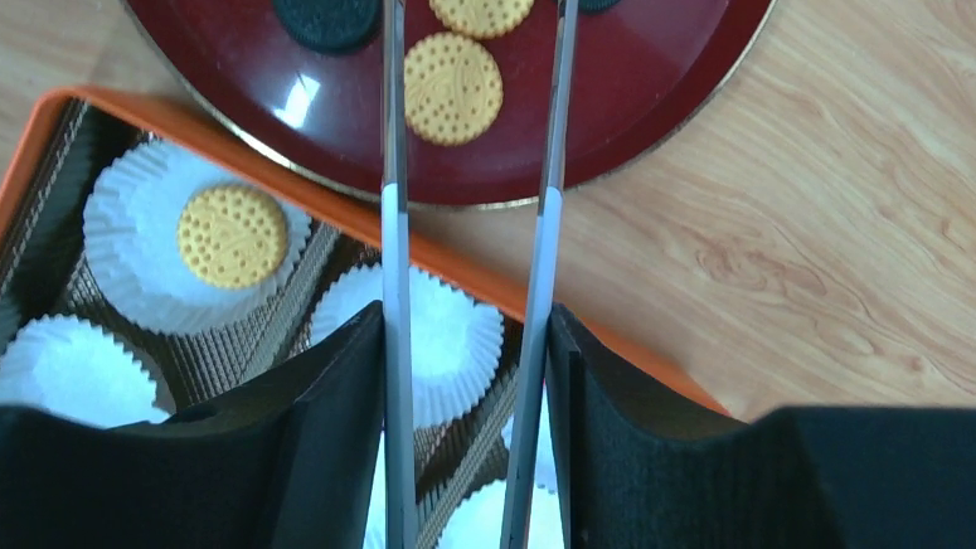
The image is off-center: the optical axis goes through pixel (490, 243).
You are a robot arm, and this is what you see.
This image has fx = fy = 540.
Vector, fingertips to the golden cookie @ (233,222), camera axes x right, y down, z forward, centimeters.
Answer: -10.9, -2.9, 9.3
